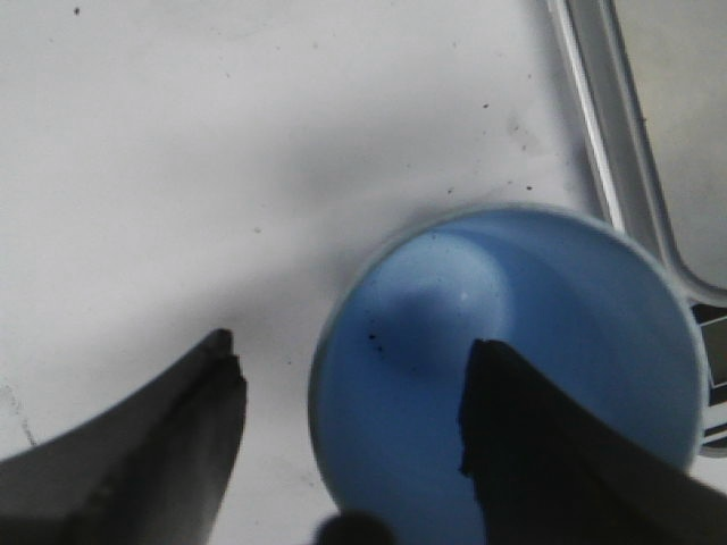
(1) Who's closer to the camera, point (44,374) or point (378,462)?
Solution: Point (378,462)
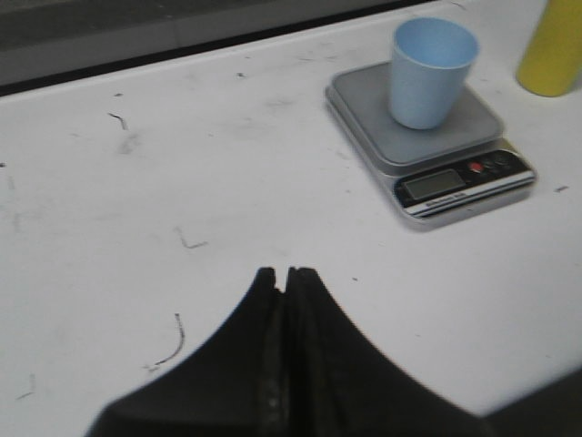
(2) Who's closer to the camera, point (370,364) or point (45,26)?
Solution: Point (370,364)
